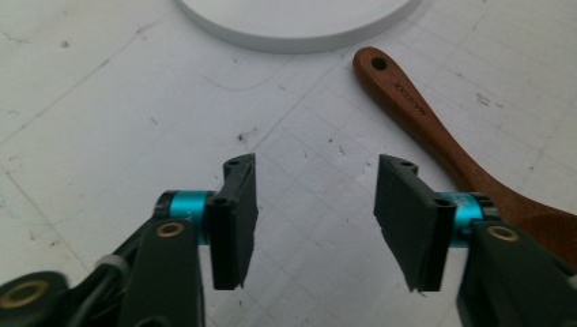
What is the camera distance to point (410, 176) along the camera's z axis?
0.088 meters

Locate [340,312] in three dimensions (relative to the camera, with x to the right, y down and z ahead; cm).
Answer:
(2.4, 7.0, 13.7)

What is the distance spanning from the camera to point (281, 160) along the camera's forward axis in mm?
167

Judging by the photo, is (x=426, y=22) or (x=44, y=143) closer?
(x=44, y=143)

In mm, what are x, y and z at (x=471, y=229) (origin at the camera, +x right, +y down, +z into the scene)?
(44, 16, 71)

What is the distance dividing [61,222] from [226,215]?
0.141m

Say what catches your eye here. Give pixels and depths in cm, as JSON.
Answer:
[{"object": "handle", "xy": [436, 134], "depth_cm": 15.5}]

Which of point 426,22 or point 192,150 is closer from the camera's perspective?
point 192,150

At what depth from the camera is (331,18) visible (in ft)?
0.630

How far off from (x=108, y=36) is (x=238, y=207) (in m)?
0.206

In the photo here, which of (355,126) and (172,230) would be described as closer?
(172,230)

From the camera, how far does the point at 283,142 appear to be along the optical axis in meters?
0.172

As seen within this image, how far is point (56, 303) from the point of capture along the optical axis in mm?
48

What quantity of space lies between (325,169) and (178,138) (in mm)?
88

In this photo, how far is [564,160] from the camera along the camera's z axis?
16.0cm

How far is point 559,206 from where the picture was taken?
0.151 meters

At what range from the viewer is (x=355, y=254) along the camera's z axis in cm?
14.7

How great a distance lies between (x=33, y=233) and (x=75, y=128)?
0.064m
